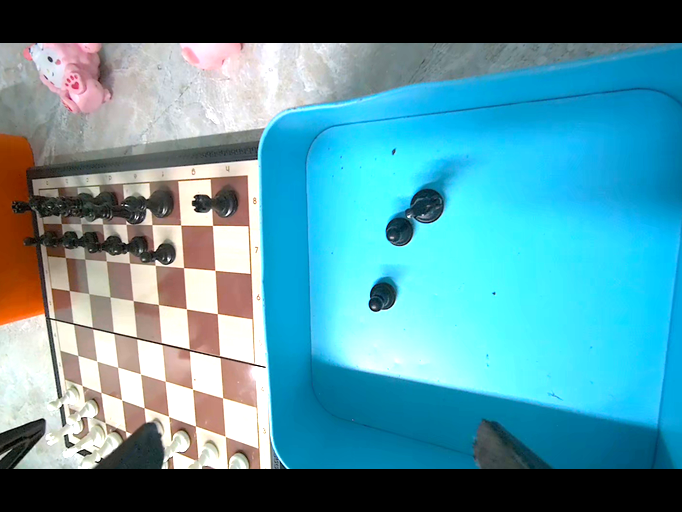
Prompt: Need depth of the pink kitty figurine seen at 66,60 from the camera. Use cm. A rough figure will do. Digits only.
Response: 24

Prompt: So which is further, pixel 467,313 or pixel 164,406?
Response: pixel 164,406

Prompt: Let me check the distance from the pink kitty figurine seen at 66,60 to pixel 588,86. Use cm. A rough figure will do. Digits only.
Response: 34

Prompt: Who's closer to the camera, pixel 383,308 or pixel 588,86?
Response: pixel 588,86

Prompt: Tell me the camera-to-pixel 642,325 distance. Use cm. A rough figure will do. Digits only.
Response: 16

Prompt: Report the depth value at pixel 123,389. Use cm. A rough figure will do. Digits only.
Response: 29

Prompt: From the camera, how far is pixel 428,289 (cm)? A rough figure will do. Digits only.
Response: 20

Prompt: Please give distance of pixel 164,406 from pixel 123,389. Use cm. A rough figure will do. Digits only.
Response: 5

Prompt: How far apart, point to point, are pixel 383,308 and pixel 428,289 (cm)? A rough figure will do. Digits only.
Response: 3

